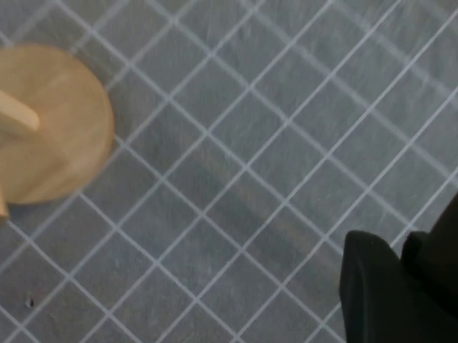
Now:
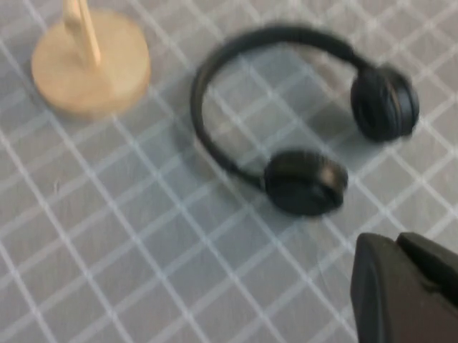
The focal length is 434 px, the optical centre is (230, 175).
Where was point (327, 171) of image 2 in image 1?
hidden
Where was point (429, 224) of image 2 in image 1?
out of view
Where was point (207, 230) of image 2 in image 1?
[232, 324]
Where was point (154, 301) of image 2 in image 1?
out of view
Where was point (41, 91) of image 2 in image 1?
out of view
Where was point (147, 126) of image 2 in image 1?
[125, 192]
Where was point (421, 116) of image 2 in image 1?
out of view
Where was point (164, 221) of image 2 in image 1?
[176, 319]
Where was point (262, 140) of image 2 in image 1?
[276, 191]
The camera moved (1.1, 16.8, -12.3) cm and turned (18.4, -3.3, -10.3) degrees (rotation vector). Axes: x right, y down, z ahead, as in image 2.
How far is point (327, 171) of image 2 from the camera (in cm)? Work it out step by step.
In image 1: hidden, so can't triangulate
Estimated depth ≈ 36.2 cm
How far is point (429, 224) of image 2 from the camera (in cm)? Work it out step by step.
In image 1: out of view, so can't triangulate
Estimated depth ≈ 40.0 cm
